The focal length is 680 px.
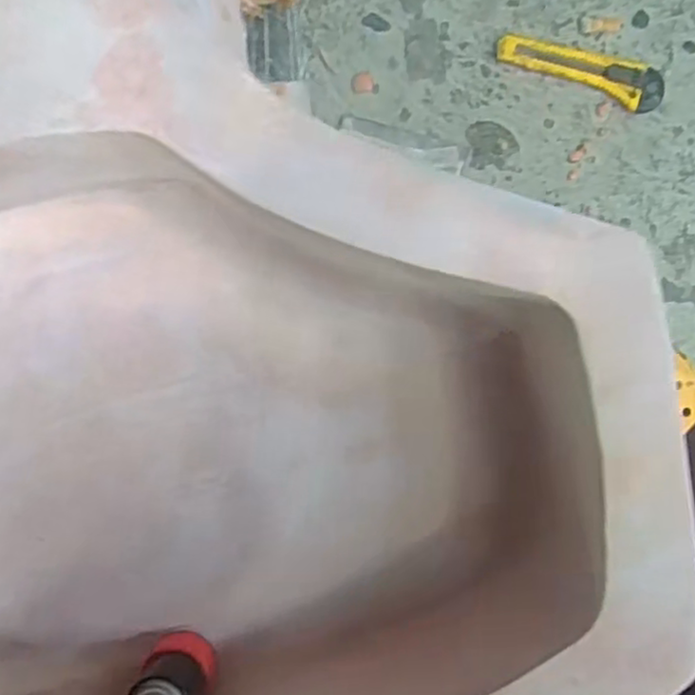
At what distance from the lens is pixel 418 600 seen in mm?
285

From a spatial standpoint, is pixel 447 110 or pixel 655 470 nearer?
pixel 655 470

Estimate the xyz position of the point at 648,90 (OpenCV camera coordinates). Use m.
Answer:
(0.255, -0.218, 0.577)

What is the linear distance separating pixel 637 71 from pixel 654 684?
52.4 cm

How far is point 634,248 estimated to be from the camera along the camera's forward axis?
0.206 m

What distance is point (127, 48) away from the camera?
0.211 meters

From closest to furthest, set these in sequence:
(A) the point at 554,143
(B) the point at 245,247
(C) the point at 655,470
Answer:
(C) the point at 655,470
(B) the point at 245,247
(A) the point at 554,143

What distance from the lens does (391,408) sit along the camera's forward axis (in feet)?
0.952

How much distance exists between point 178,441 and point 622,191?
0.469 m

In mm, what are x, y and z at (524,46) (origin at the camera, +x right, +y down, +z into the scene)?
(153, -260, 589)

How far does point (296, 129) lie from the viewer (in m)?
0.212

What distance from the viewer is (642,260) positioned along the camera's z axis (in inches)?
8.11

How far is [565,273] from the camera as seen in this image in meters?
0.209

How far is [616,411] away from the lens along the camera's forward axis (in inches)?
8.20

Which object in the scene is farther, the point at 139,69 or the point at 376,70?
the point at 376,70

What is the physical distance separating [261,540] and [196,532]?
2.9 centimetres

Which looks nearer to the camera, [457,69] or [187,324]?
[187,324]

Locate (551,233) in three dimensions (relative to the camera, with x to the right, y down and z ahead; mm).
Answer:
(62, -35, 209)

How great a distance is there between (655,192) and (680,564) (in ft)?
1.528

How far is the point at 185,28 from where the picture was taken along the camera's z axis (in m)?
0.210

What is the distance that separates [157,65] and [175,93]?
1.0cm

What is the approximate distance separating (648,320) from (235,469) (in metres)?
0.175

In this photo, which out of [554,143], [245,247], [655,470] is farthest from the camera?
[554,143]
